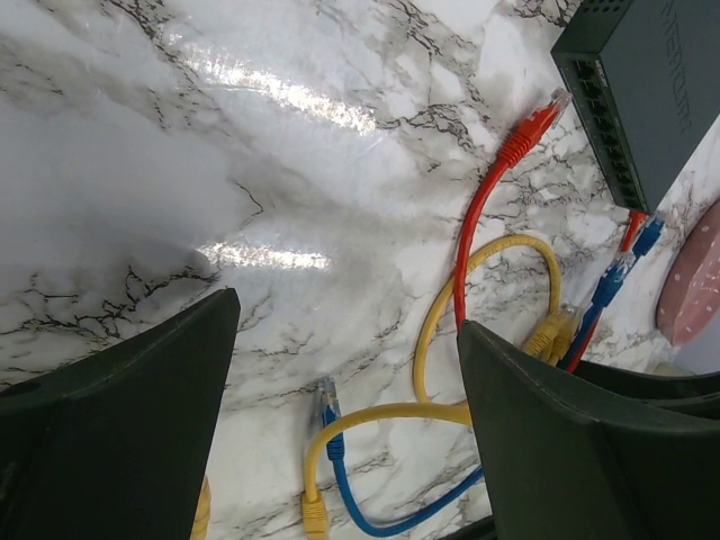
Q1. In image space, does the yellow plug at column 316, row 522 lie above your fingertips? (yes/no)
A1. No.

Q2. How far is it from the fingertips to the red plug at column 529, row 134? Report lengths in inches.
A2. Estimated at 5.6 inches.

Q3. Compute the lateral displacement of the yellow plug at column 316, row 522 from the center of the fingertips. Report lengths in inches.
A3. Probably 0.8 inches left.

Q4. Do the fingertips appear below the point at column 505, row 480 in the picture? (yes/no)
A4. No.

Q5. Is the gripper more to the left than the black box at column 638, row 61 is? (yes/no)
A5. Yes

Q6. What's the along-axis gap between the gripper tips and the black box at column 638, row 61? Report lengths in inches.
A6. About 5.5 inches.

